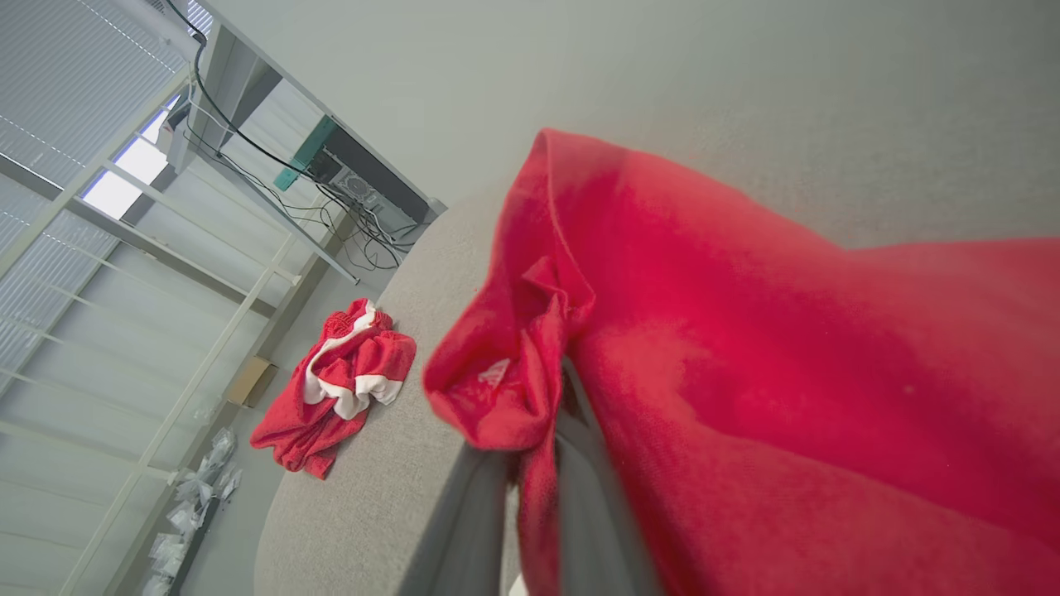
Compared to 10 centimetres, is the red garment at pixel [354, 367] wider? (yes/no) no
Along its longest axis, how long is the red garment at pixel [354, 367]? approx. 15 centimetres
